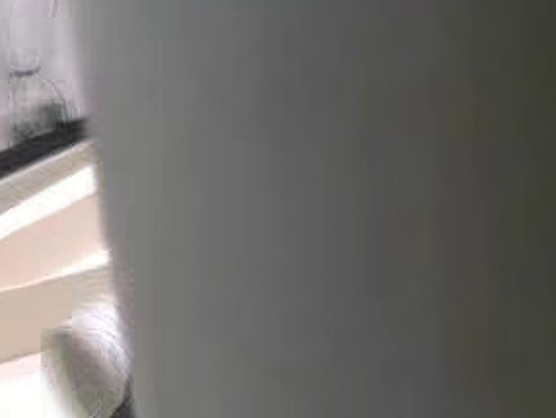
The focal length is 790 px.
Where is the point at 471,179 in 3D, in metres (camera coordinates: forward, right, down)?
(0.046, 0.011, -0.002)

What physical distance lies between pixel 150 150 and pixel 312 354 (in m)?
0.017

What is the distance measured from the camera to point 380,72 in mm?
45

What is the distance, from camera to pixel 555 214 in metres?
0.046

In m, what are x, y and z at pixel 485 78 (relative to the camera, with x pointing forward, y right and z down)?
(0.044, 0.012, -0.007)

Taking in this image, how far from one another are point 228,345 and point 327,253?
0.036 feet

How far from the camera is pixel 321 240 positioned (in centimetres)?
4.9

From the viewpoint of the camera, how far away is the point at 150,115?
0.171 ft

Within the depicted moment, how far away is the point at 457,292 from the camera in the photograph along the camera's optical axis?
0.048 m

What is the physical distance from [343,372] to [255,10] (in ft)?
0.077

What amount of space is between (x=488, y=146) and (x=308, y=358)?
1.8cm

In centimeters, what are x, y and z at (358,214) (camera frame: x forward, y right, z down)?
(4.8, 0.5, 0.0)

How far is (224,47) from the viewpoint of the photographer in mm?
48

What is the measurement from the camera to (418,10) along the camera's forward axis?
0.144ft

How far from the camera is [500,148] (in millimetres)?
45

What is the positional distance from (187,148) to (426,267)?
0.056 ft

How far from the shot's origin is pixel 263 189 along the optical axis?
49 mm

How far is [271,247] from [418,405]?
14 mm
